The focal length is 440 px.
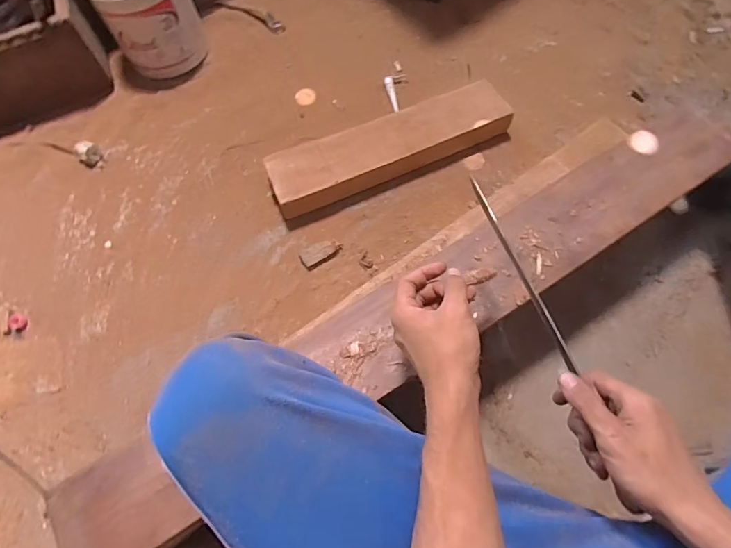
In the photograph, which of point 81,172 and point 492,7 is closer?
point 81,172

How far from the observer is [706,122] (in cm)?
66.5

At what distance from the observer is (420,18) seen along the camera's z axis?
1021mm

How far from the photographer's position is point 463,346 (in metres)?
0.369

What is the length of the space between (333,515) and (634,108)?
0.984m

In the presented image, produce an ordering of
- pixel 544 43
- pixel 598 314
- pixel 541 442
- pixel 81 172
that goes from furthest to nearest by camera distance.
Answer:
pixel 544 43 > pixel 81 172 > pixel 598 314 > pixel 541 442

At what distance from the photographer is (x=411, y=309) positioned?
0.409 meters

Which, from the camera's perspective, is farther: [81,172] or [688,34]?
[688,34]

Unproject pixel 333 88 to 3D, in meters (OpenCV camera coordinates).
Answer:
(-0.071, -0.405, 0.928)

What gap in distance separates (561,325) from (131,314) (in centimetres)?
72.0

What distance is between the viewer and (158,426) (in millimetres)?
321

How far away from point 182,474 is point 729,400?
78.8 centimetres

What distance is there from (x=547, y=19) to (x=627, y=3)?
214 mm

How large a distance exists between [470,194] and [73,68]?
0.973 m

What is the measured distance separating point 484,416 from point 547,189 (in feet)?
1.161

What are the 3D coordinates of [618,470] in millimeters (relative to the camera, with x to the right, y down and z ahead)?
(191, 148, 352)

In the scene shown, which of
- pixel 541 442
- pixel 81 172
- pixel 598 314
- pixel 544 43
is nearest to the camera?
pixel 541 442

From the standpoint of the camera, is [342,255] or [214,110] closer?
[342,255]

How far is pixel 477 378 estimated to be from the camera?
0.370 meters

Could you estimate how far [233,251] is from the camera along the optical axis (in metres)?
0.794

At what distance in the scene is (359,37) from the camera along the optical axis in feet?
3.230

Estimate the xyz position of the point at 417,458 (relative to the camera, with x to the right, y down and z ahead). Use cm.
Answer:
(3.9, 14.0, 35.2)

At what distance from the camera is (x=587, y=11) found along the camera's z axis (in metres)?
1.040
